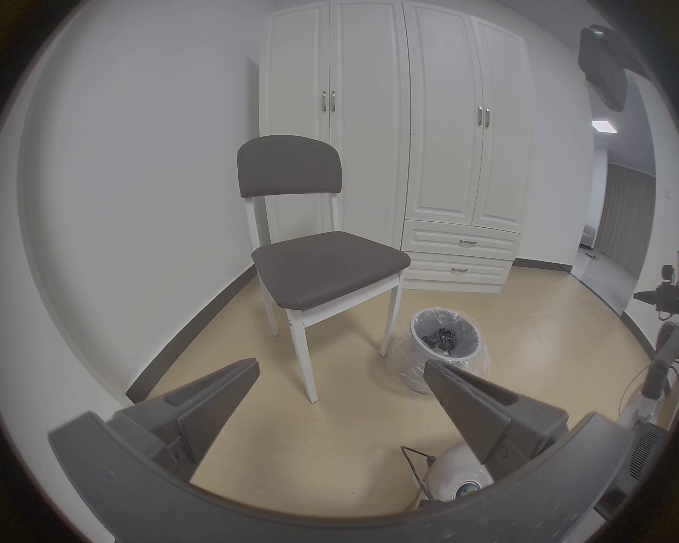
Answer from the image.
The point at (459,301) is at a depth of 100.1 centimeters.
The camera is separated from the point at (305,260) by 47.7 centimeters.
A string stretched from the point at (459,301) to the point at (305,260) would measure 100.9 centimeters.
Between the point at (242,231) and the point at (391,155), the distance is 99.1 centimeters.
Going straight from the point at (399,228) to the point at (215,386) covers 102.2 centimeters.
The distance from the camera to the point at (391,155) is 79.3 centimeters.
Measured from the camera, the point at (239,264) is 110.1 centimeters away.
